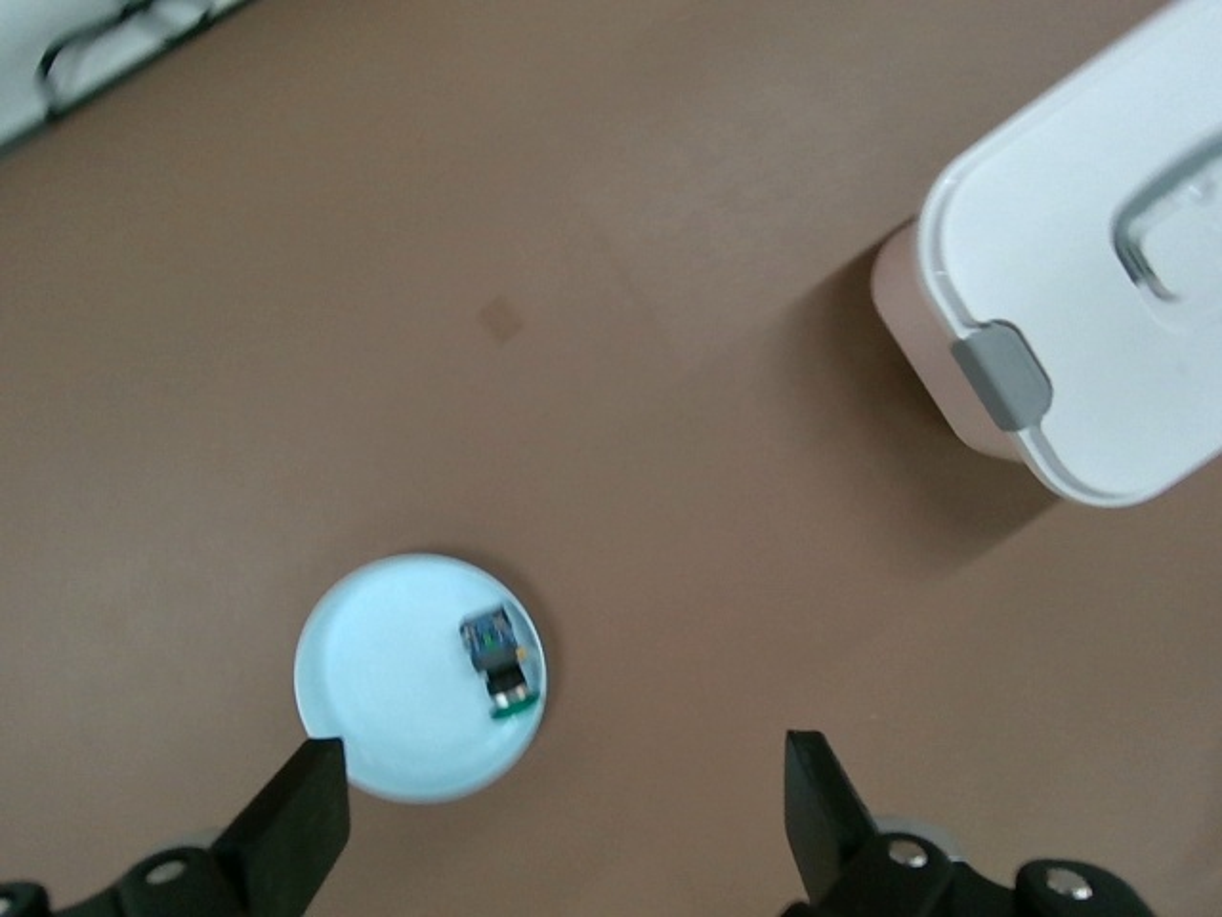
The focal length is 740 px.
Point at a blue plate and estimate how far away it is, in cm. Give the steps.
Pixel: (388, 682)
Edges: (294, 678), (545, 678)
Size in pixels = 545 - 294 = 251 px
Real size: about 18.7 cm
Distance = focal length * real size / size in pixels = 740 * 18.7 / 251 = 55.1 cm
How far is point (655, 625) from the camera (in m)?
0.586
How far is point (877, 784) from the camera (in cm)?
60.9
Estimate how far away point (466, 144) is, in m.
0.550
